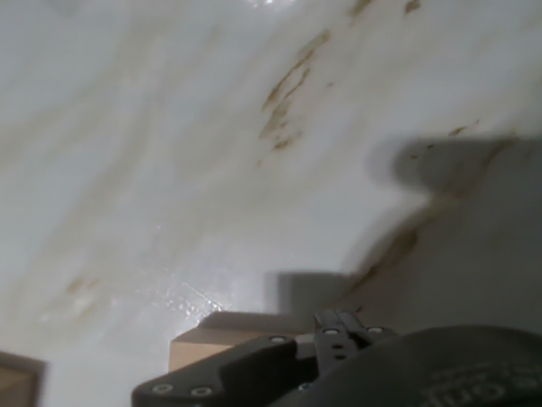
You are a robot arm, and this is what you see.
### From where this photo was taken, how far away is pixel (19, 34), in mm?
304 mm.

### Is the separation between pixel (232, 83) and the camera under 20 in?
Yep.

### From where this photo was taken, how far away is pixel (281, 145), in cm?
28.9 cm.

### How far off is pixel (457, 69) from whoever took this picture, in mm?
289 mm.

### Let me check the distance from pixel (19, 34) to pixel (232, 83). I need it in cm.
13.4 cm.

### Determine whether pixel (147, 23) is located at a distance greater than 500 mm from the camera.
Nope.

